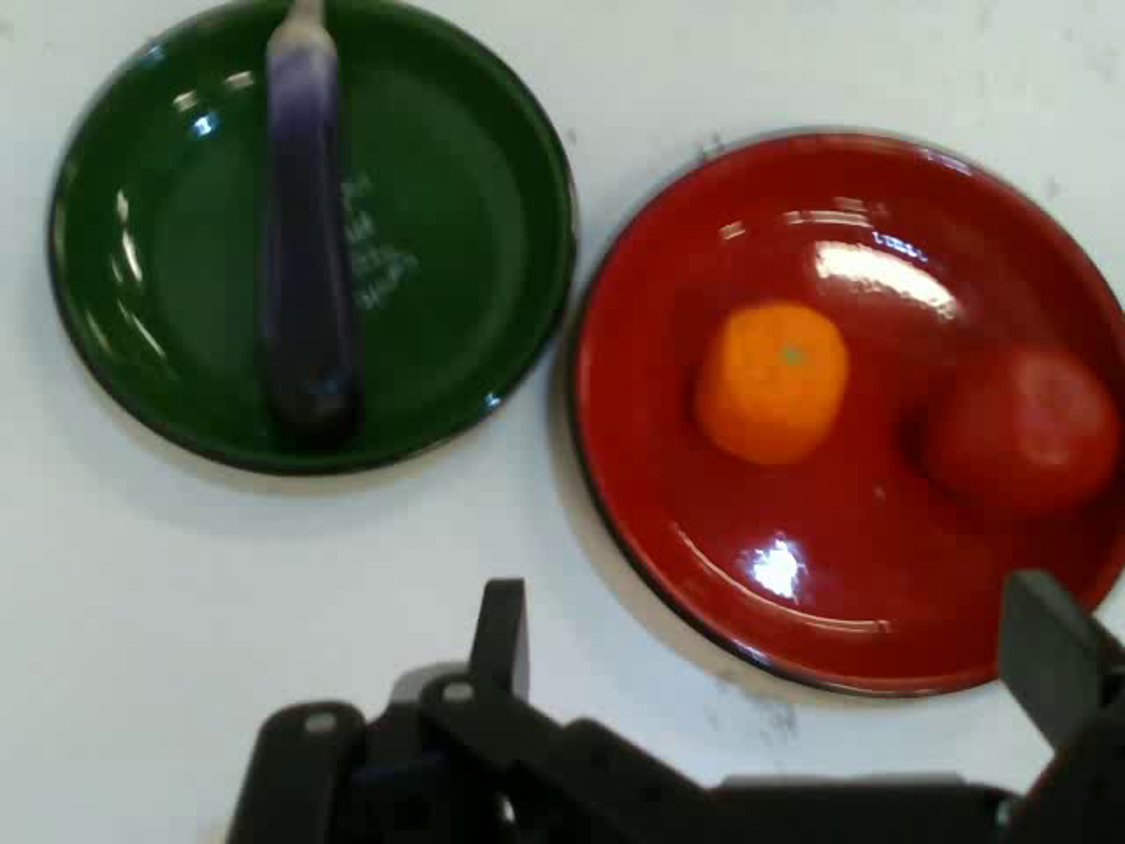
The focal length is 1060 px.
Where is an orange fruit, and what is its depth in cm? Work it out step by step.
Position in the image: (774, 380)
Edge pixels: (741, 457), (805, 307)
Span in the image = √((805 - 741)² + (457 - 307)²) = 163 px
True span ≈ 6.7 cm
Distance from the camera = focal length × true span / span in the image = 1060 × 6.7 / 163 = 43.6 cm
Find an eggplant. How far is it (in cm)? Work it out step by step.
Position in the image: (312, 245)
Edge pixels: (263, 227), (343, 220)
Span in the image = √((343 - 263)² + (227 - 220)²) = 80 px
True span ≈ 3.3 cm
Distance from the camera = focal length × true span / span in the image = 1060 × 3.3 / 80 = 43.7 cm
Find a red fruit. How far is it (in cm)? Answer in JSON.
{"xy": [1025, 428], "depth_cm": 41.9}
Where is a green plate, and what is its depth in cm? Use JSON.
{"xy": [475, 299], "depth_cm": 47.1}
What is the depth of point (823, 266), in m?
0.49
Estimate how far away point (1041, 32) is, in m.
0.53
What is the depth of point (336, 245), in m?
0.44
